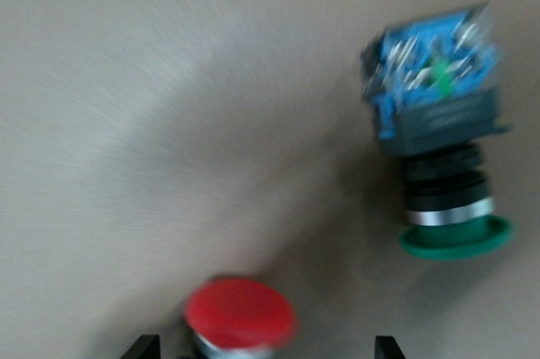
I want to know how far the red button is from the camera. (in metres)
0.135 m.
Report the longest visible dimension of the red button. (in metres)
0.042 m.
How wide is the red button, for grasping purposes? (in metres)
0.027 m.
